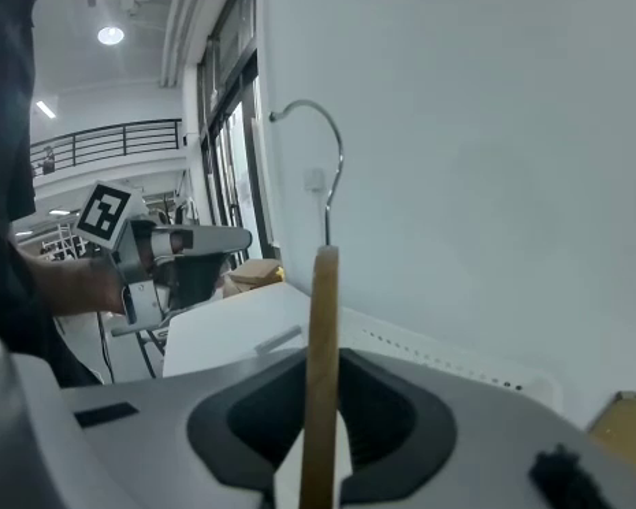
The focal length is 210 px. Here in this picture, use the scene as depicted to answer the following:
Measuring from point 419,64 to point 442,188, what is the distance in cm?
33.2

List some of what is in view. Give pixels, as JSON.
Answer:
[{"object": "hanger", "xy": [323, 348]}, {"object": "wire hook", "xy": [341, 155]}]

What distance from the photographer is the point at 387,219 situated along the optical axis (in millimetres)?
603

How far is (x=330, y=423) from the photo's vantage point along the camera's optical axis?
7.8 centimetres

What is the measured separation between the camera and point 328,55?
0.565 m

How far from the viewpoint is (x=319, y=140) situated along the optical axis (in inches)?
28.82

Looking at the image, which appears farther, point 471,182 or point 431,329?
point 431,329

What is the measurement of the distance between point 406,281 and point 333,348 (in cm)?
58.0

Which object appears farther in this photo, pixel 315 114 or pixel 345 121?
pixel 315 114

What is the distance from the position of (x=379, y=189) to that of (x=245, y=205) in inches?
83.46

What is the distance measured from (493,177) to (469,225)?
0.406 feet

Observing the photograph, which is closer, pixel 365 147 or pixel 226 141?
pixel 365 147

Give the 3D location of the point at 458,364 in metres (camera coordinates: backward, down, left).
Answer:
(-0.226, 0.151, -0.188)

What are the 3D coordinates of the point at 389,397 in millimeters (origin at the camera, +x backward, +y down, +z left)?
(-67, 54, -26)

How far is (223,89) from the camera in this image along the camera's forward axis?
6.733 feet

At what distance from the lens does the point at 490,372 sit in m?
0.193

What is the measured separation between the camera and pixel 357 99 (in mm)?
548

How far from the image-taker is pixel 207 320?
0.795 metres
